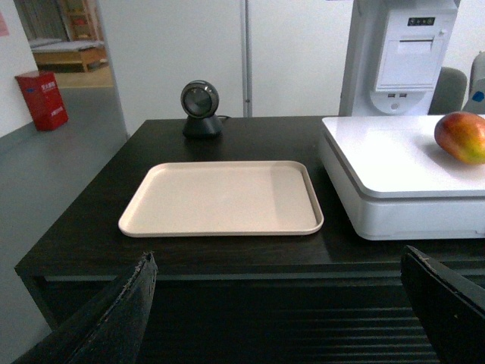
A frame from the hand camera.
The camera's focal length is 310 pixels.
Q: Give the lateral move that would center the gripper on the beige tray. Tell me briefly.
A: Roughly 8.7cm to the left for the beige tray.
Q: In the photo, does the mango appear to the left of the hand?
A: Nope.
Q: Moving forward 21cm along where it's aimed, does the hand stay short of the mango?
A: Yep.
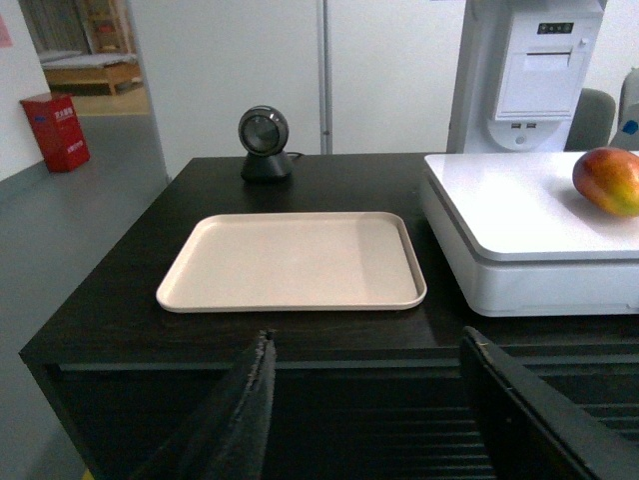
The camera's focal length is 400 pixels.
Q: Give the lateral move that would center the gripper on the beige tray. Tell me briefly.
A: Roughly 10.1cm to the left for the beige tray.
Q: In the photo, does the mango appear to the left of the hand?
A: Nope.
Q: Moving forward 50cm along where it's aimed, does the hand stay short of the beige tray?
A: Nope.
